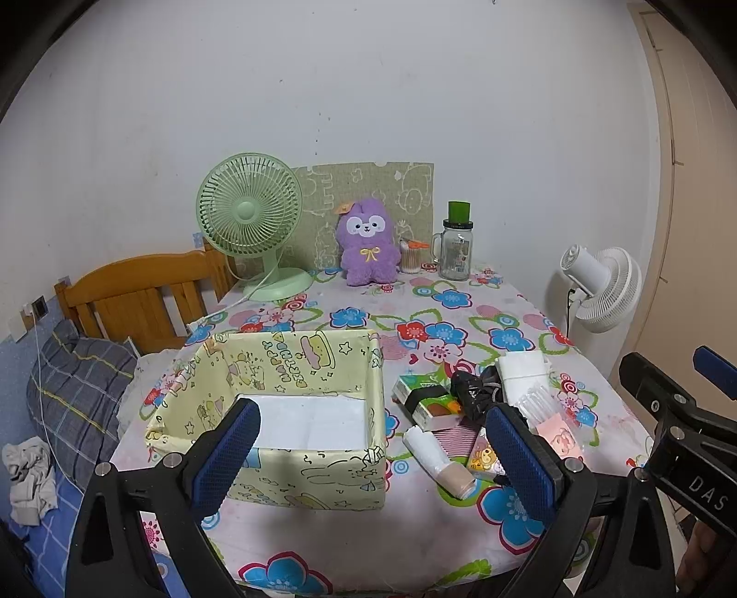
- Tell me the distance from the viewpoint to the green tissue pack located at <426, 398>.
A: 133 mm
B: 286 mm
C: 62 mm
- B
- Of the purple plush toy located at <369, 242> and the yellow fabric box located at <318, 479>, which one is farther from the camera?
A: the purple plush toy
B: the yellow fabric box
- A
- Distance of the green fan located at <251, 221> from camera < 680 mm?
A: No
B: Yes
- B
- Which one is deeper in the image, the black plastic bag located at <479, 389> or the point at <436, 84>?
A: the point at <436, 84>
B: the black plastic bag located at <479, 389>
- A
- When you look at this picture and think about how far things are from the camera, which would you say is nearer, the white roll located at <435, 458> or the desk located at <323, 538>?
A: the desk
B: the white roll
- A
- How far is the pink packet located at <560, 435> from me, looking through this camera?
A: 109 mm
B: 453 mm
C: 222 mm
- C
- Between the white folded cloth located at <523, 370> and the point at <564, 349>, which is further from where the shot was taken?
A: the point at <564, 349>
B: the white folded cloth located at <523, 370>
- A
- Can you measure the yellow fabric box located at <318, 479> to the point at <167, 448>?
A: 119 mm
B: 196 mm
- A
